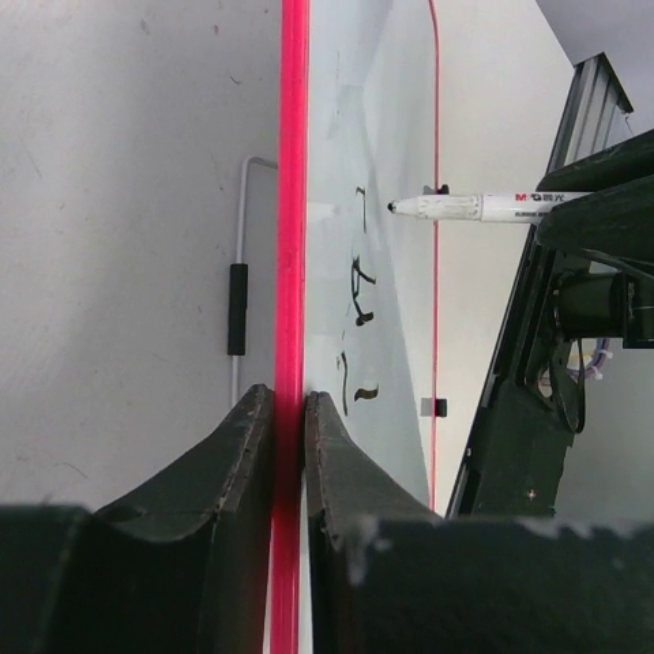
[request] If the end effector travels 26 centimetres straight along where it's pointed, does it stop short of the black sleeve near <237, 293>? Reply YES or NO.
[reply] NO.
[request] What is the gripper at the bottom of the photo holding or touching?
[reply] It is gripping the pink-red edge of a whiteboard.
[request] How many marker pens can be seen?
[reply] One marker pen
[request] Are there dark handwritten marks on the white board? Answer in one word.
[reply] Yes
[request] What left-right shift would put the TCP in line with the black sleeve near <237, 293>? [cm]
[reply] Left: 3.8 centimetres.
